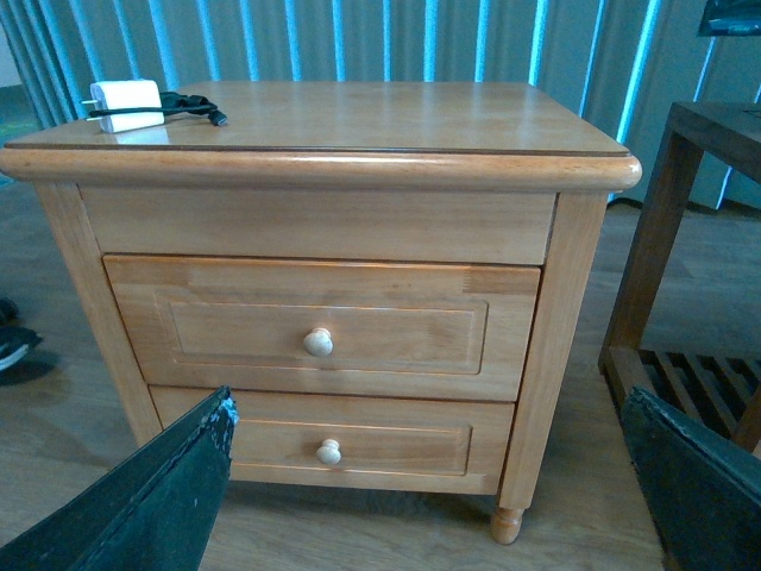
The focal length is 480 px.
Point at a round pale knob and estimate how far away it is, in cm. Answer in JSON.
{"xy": [318, 343], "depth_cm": 41.0}
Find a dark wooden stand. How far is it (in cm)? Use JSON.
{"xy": [666, 202], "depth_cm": 69.3}
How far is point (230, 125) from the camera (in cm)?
40.4
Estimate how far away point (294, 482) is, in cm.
55.0
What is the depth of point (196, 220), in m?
0.37
